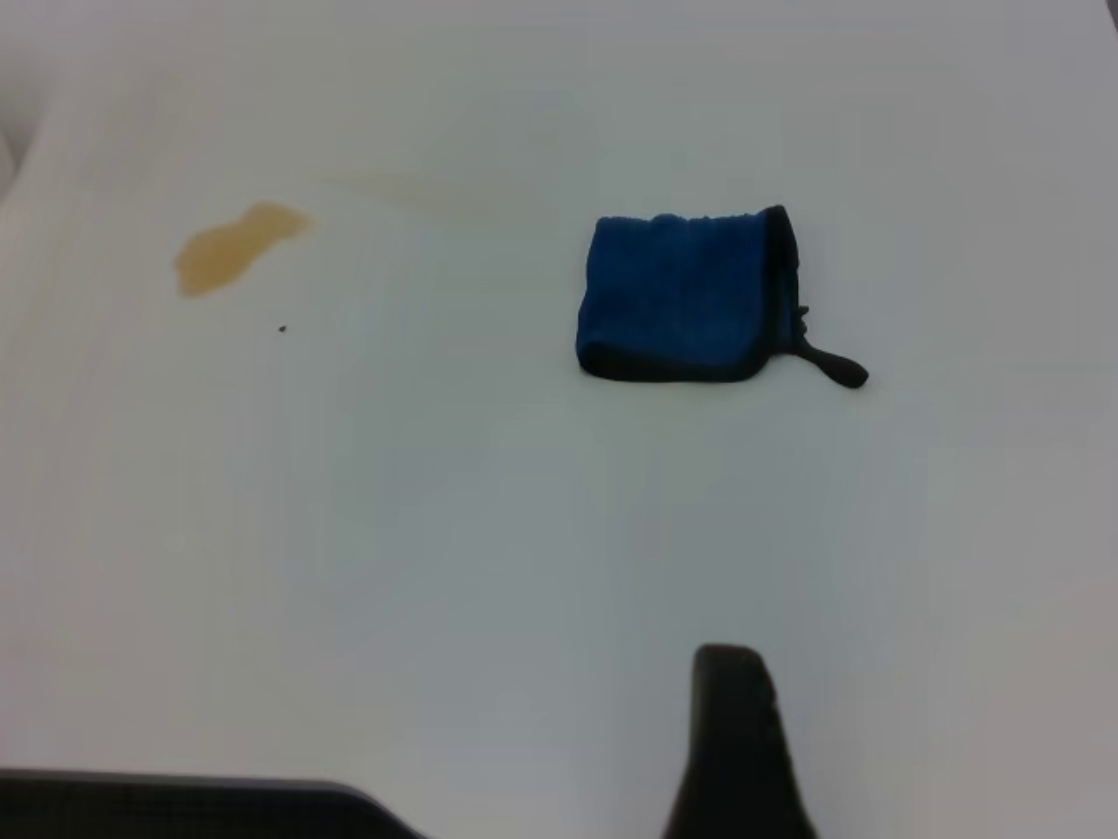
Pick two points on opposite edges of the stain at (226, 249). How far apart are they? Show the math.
Physical size ≈ 7.8 cm
Endpoints: (181, 280), (290, 208)
Size in the image = √((290 − 181)² + (280 − 208)²) = 131 px
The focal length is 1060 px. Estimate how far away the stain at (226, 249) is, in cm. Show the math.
Distance = focal length × physical size / size in the image = 1060 × 7.8 / 131 = 63.1 cm
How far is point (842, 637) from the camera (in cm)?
48.9
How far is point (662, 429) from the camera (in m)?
0.55
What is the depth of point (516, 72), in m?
0.70
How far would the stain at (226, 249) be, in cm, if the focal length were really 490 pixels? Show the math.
Distance = focal length × physical size / size in the image = 490 × 7.8 / 131 = 29.2 cm
